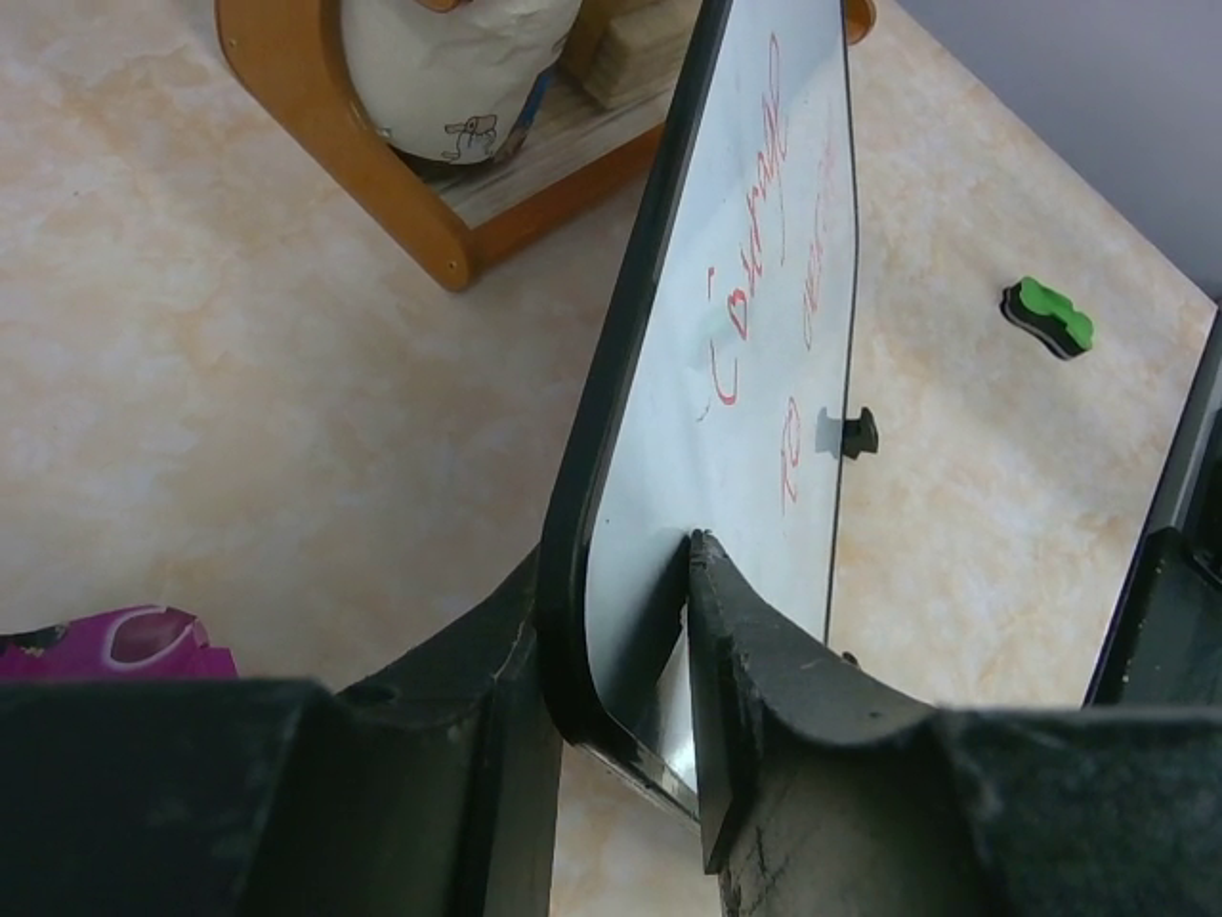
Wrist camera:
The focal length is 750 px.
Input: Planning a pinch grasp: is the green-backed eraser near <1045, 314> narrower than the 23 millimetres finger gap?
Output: No.
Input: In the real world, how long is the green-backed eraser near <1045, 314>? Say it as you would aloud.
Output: Seventy-eight millimetres.
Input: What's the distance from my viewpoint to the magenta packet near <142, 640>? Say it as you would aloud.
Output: Two hundred thirty-five millimetres.
